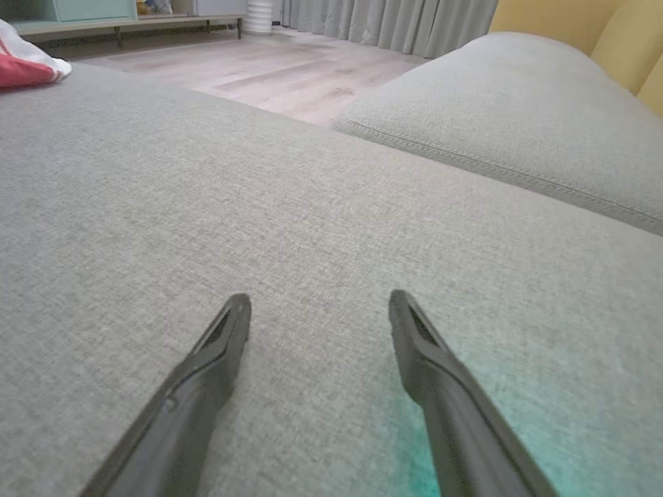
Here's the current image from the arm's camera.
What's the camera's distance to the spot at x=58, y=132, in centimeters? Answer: It's about 20.3 cm away.
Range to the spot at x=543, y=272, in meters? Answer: The depth is 0.151 m.
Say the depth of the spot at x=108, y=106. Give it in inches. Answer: 9.8 in or so.
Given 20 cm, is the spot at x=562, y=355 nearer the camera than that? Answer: yes
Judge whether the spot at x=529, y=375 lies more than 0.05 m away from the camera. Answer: yes
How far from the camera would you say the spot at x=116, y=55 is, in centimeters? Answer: Maybe 192.9 cm.
